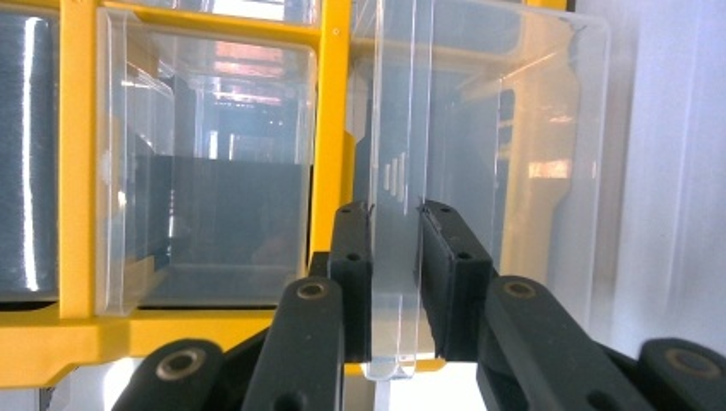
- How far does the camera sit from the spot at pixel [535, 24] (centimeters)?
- 10.8 centimeters
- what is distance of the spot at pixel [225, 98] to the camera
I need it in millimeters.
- 159 millimeters
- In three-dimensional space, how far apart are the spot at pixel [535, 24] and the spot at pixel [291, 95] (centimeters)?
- 9.7 centimeters
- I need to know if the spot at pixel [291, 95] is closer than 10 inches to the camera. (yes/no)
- yes
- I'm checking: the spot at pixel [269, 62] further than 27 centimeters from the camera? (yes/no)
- no
